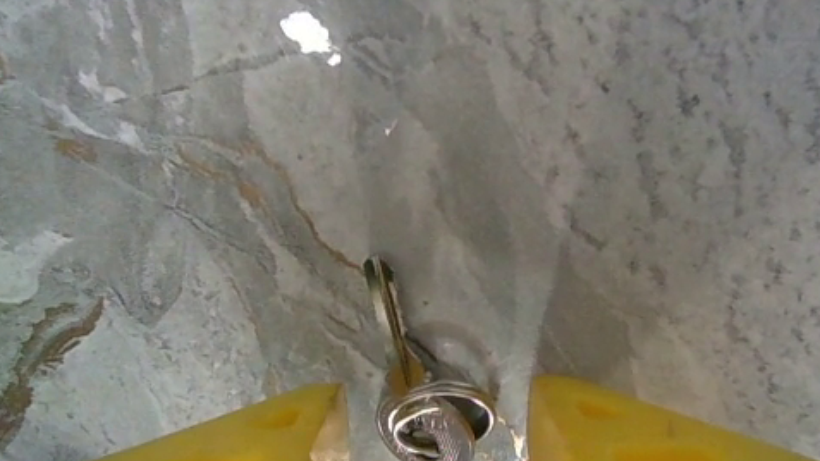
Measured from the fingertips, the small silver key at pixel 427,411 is 0.2 cm away.
